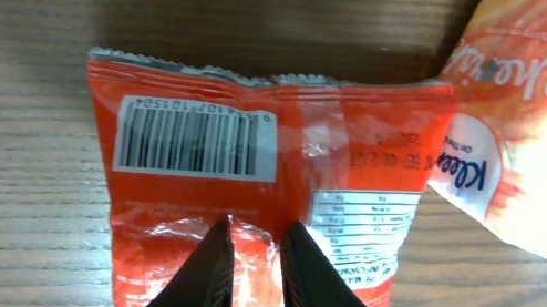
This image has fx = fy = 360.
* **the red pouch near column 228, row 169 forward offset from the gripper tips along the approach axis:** 0.6 centimetres
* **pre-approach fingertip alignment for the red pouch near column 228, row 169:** left: 0.6 centimetres; up: 1.9 centimetres
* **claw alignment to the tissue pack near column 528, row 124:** right: 7.3 centimetres; up: 2.8 centimetres
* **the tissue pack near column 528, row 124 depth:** 9.4 centimetres
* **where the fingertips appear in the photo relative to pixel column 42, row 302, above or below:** above
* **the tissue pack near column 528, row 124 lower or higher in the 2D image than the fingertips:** higher
